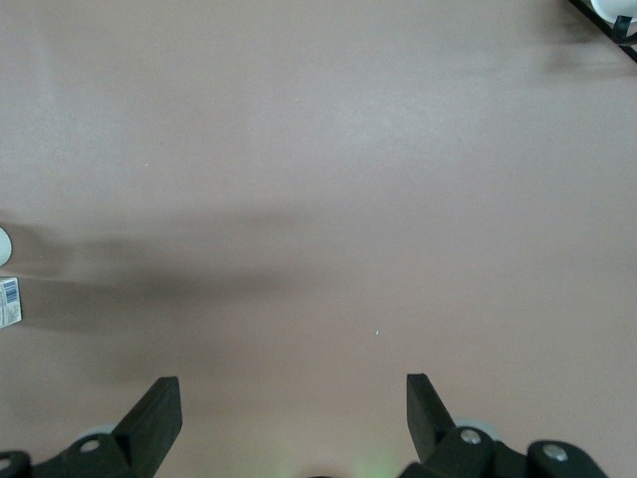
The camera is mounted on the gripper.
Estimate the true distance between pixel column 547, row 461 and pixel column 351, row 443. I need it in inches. 25.9 inches
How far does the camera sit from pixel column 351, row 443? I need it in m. 0.675 meters
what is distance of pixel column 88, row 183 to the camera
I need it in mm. 575 millimeters
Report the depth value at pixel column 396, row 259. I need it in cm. 59.9 centimeters
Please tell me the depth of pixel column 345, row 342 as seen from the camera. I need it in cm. 63.1 centimeters
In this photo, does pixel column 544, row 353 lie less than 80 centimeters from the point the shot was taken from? yep
